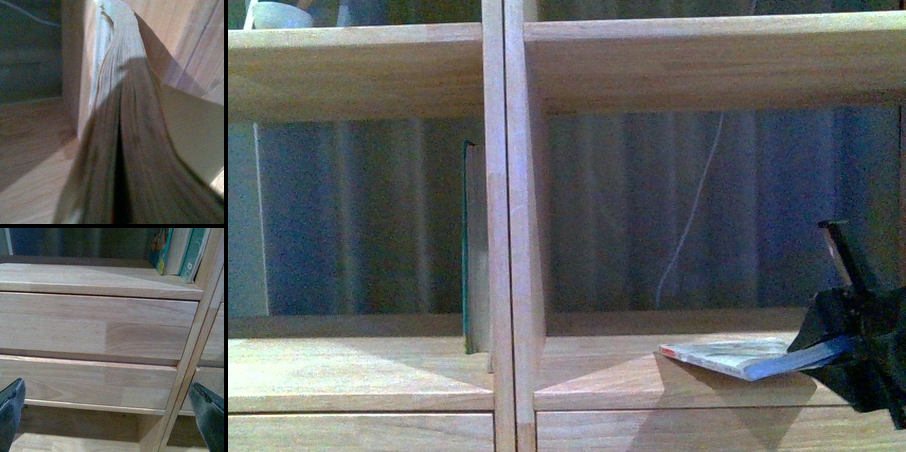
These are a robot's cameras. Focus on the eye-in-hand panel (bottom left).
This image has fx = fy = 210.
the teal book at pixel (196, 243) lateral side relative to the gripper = right
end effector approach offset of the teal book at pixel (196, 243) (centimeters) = 34.9
